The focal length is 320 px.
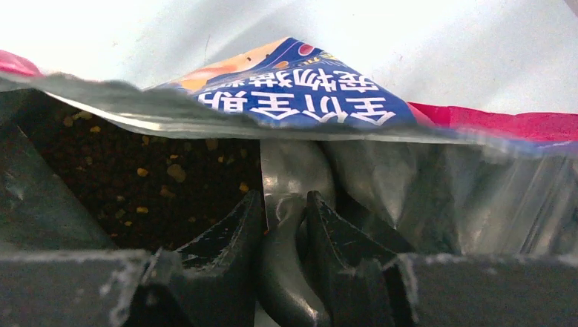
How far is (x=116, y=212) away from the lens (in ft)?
0.814

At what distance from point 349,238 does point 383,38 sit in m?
0.342

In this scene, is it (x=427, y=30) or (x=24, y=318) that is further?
(x=427, y=30)

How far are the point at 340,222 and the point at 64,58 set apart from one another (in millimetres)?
391

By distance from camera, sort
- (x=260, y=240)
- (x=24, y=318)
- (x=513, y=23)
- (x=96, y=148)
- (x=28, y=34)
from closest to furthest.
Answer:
(x=24, y=318)
(x=260, y=240)
(x=96, y=148)
(x=28, y=34)
(x=513, y=23)

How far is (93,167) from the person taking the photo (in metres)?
0.243

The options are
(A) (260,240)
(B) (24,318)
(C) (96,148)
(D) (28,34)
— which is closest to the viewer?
(B) (24,318)

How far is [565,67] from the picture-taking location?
0.386m

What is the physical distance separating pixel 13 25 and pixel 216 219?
328 millimetres

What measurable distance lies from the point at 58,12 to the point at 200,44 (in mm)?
165

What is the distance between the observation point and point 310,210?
0.116m

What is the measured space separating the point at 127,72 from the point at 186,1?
0.105 m

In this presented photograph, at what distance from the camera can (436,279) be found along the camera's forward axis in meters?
0.033

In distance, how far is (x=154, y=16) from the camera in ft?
1.172

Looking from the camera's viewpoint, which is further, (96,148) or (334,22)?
(334,22)

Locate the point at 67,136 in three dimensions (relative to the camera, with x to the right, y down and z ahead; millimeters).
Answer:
(-169, -20, 240)

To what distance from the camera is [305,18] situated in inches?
14.47

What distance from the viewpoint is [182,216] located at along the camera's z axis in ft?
0.863

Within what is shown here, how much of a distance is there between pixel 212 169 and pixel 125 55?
0.644ft

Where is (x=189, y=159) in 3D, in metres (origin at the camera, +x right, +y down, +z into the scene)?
(-0.082, -0.004, 0.261)

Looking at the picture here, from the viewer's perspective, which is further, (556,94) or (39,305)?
(556,94)

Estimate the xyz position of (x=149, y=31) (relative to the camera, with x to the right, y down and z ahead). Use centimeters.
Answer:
(-15.9, -15.0, 35.7)

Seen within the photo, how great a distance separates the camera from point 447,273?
0.109 feet
